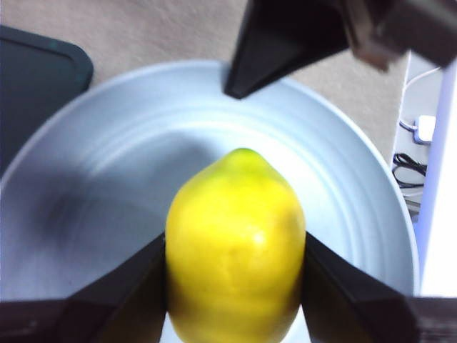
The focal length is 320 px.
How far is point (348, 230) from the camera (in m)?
0.191
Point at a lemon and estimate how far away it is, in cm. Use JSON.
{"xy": [235, 229], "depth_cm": 9.9}
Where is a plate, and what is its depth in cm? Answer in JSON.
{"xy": [89, 189], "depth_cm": 19.5}
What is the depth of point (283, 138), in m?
0.197
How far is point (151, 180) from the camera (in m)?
0.207
